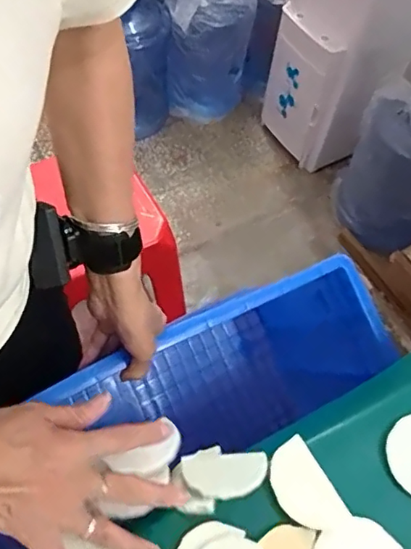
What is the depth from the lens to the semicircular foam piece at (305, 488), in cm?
42.4
